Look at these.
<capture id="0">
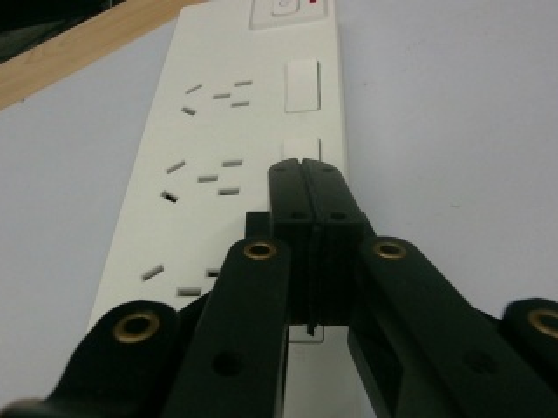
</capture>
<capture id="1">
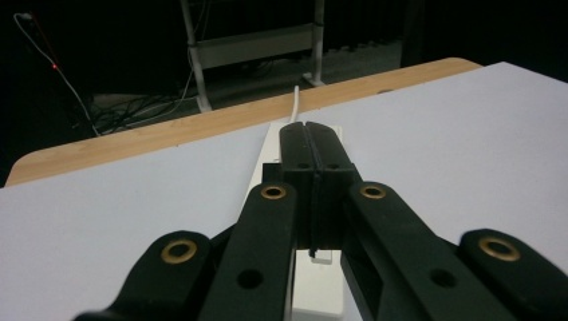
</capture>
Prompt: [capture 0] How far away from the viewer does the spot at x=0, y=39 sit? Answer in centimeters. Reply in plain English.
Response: I'd estimate 158.5 cm.

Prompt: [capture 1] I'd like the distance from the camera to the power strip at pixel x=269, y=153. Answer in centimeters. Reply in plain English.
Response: The power strip at pixel x=269, y=153 sits about 30.6 cm away.

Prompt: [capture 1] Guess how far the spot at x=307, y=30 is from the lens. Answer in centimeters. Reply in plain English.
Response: Estimated at 179.3 cm.

